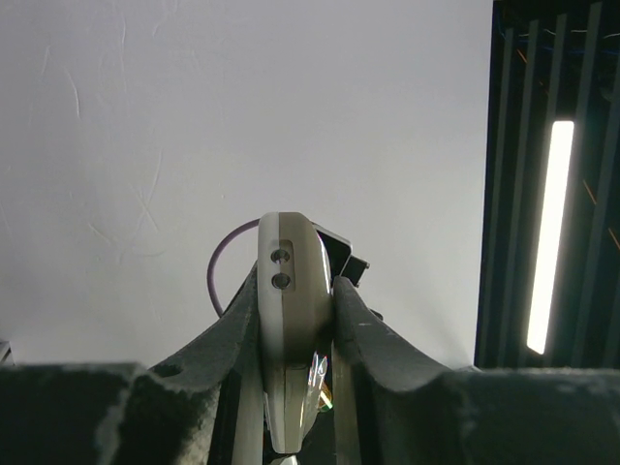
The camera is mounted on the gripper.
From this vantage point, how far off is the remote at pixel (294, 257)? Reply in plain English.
The remote at pixel (294, 257) has a depth from the camera of 4.6 in.

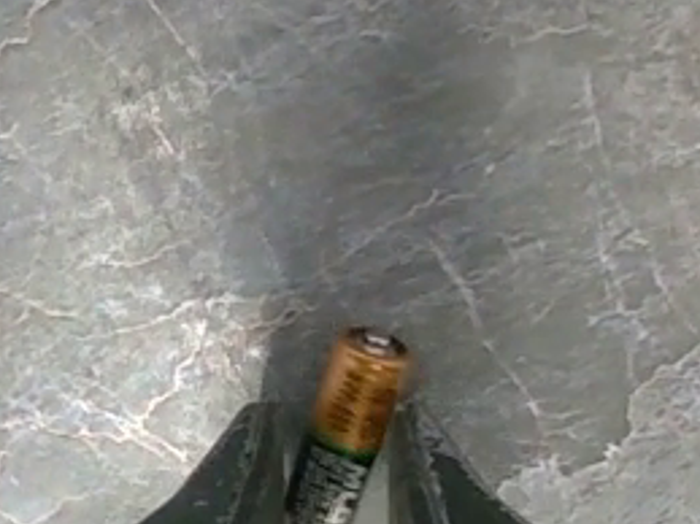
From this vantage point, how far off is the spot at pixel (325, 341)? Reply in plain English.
The spot at pixel (325, 341) has a depth from the camera of 5.9 in.

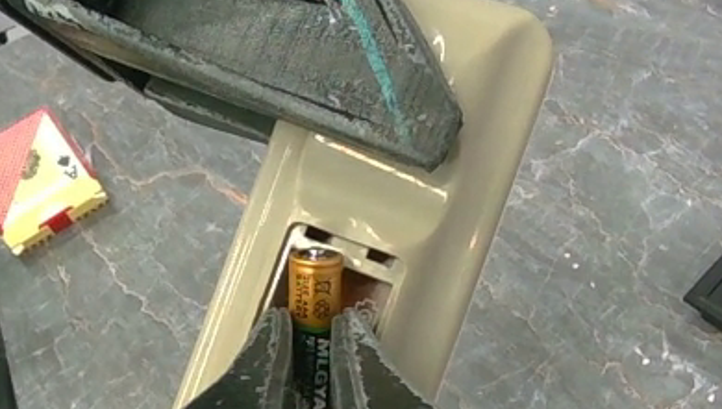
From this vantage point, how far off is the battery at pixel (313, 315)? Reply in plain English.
The battery at pixel (313, 315) has a depth from the camera of 5.6 in.

